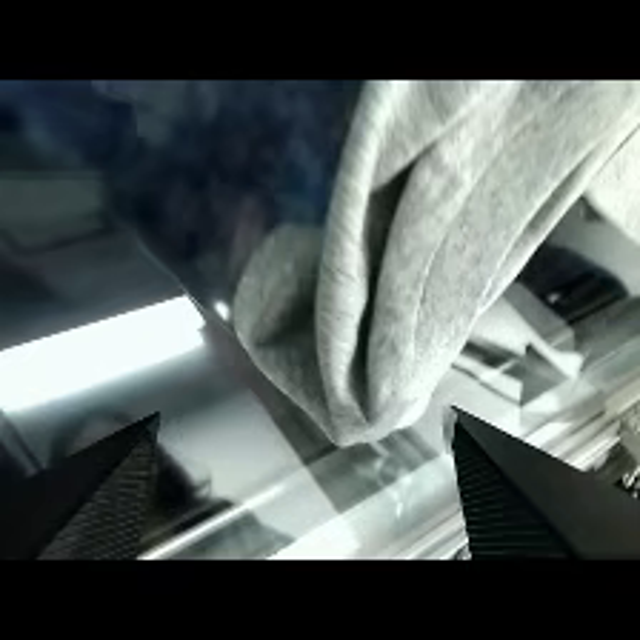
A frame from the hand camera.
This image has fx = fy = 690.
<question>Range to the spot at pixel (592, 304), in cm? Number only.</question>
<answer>42.3</answer>
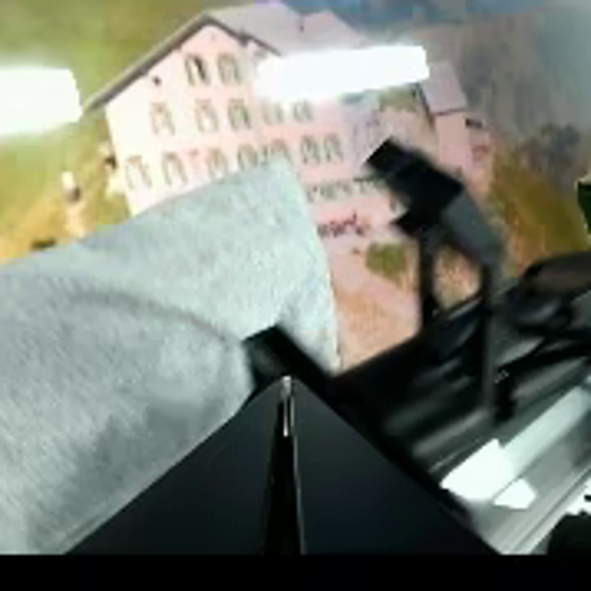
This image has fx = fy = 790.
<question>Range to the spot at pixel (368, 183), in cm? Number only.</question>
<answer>62.9</answer>
